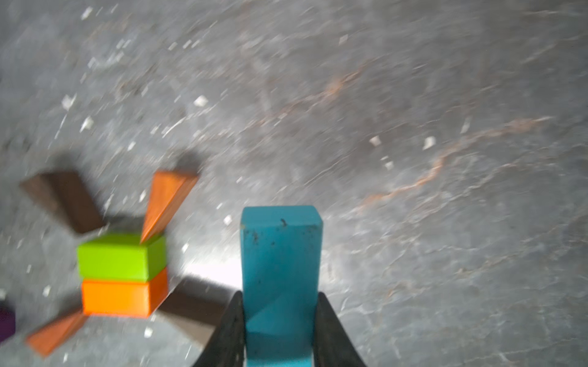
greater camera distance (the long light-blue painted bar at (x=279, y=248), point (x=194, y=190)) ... Point (x=194, y=190).
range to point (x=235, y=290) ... 20.4 centimetres.
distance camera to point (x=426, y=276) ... 19.6 centimetres.
